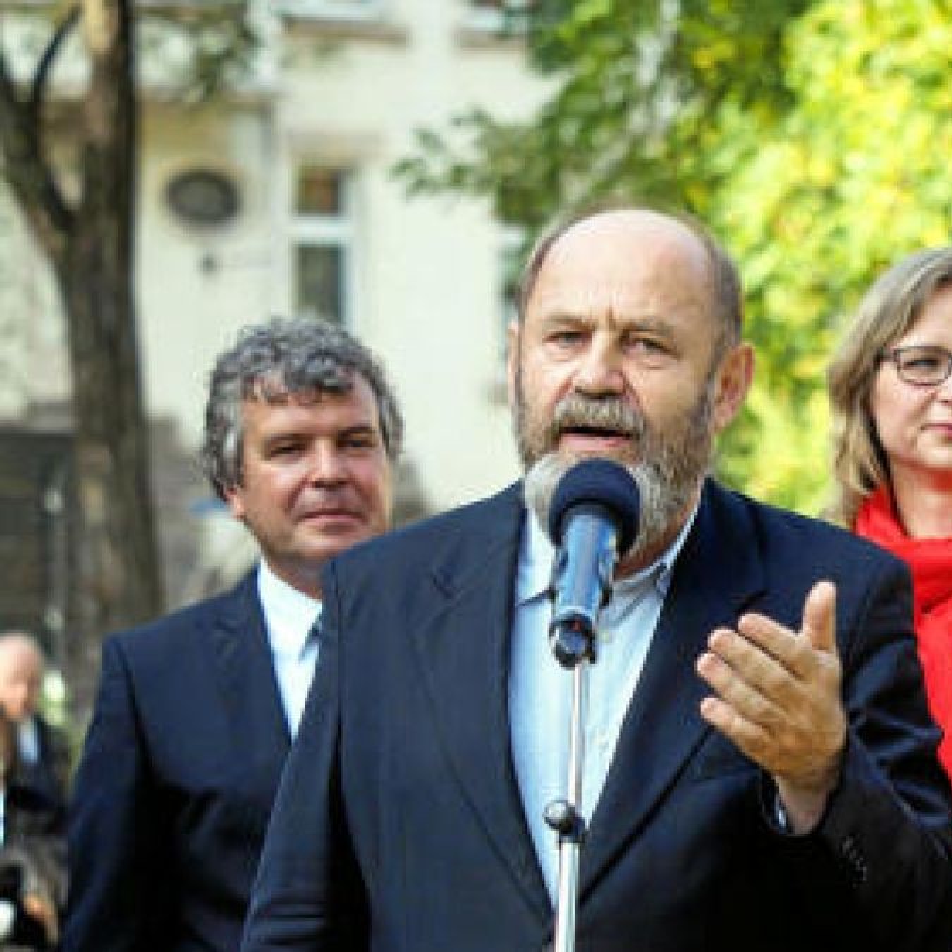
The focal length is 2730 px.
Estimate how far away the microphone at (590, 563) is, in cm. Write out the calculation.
Edge pixels: (591, 459), (591, 664)
True size across the line of sight: about 25.1 cm
Size in the image = 664 - 459 = 205 px
Distance = focal length * true size / size in the image = 2730 * 25.1 / 205 = 334.3 cm
